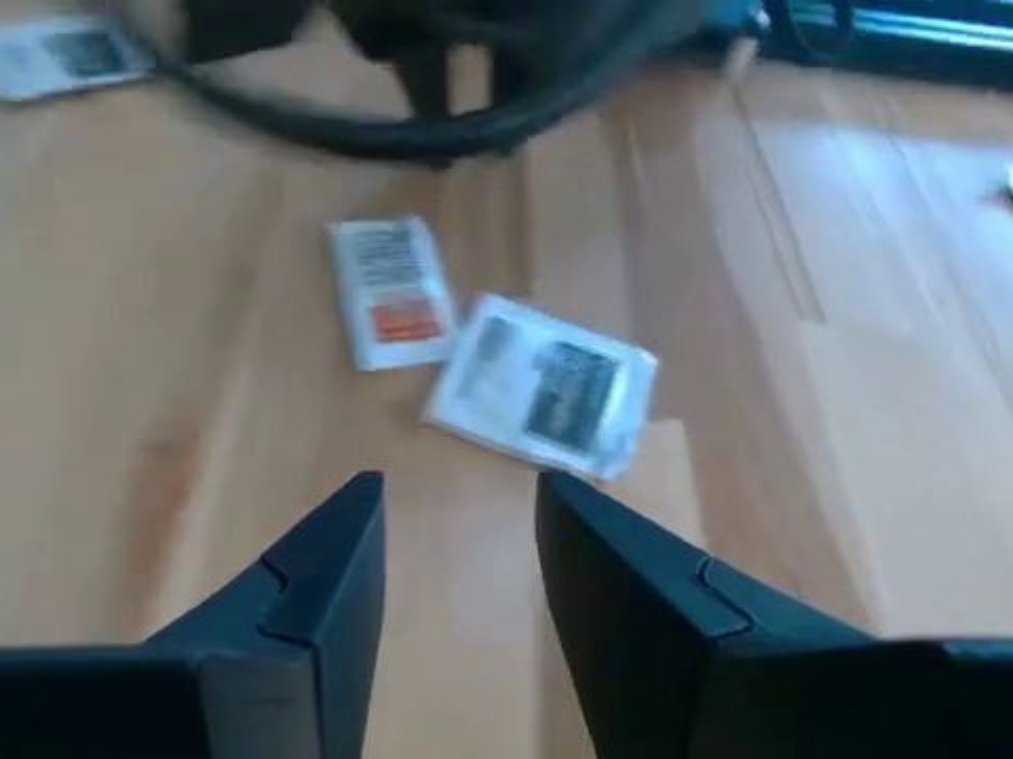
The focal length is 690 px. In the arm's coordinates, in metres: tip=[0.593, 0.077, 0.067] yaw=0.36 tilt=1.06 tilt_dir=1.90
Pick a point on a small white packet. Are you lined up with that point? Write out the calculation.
Small white packet: at (545, 386)
Where the gripper would land if lowered vertically: (437, 632)
Gap right in the picture ≈ 0.032 m
Gap up in the picture ≈ 0.071 m
Picture right, in the arm's axes = (cos(yaw), sin(yaw)) = (cos(0.36), sin(0.36)) = (0.936, 0.352)
Picture up, in the arm's axes = (-sin(yaw), cos(yaw)) = (-0.352, 0.936)
Move = gap right × picture right + gap up × picture up = 0.032 × (0.936, 0.352) + 0.071 × (-0.352, 0.936) = (0.005, 0.078) m
Goal = tip + move = (0.593, 0.077) + (0.005, 0.078) = (0.598, 0.155) m
Length of the move = √(0.005² + 0.078²) = 0.078 m
Lined up (within 0.02 m)? 0.078 ≥ 0.02, so no
